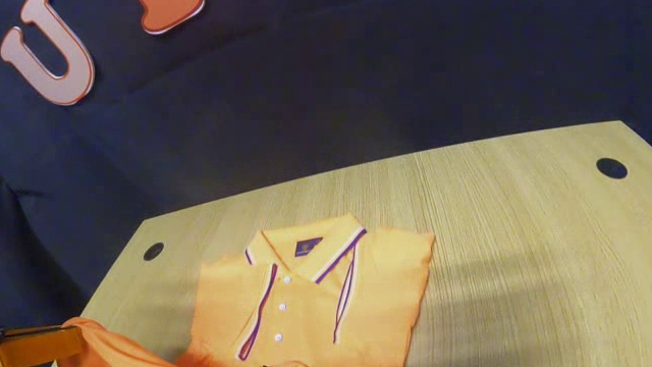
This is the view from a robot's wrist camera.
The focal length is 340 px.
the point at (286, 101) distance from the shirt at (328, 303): 35 centimetres.
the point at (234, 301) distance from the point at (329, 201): 24 centimetres.
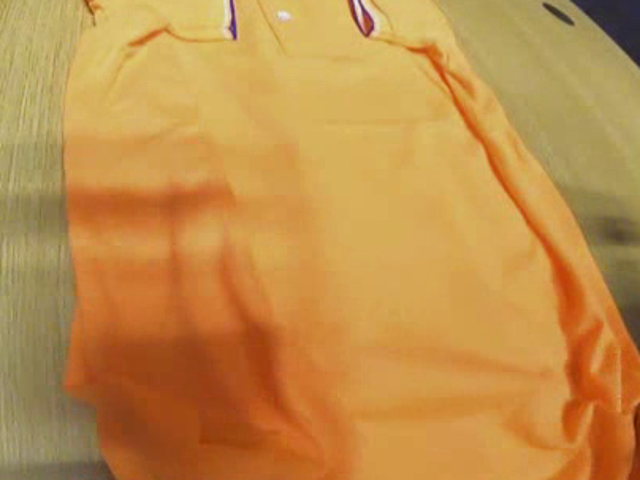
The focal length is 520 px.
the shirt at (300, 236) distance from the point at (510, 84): 27 centimetres.
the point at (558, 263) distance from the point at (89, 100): 27 centimetres.
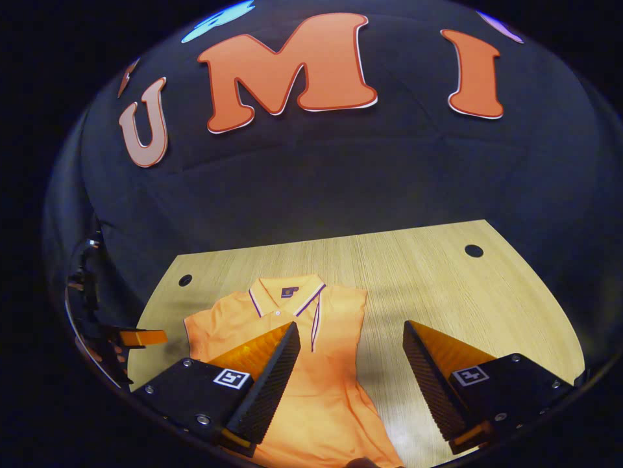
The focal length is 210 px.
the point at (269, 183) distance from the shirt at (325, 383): 46 centimetres.
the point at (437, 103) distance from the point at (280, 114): 32 centimetres.
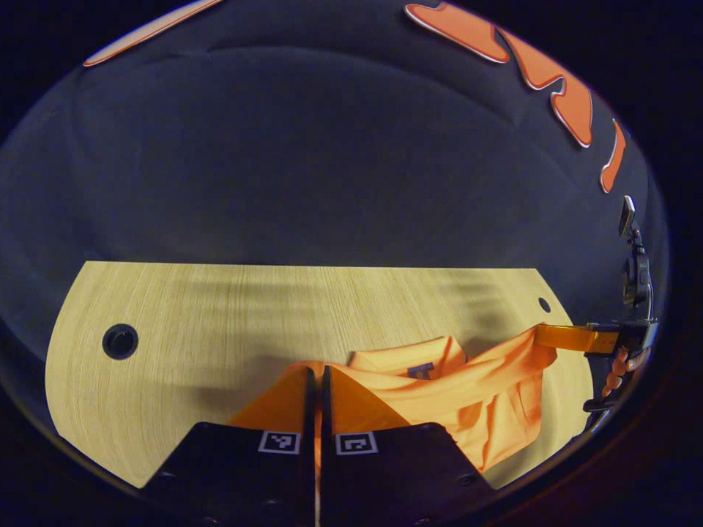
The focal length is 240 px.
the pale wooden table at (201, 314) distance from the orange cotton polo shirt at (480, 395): 37 centimetres.
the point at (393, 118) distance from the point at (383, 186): 9 centimetres.
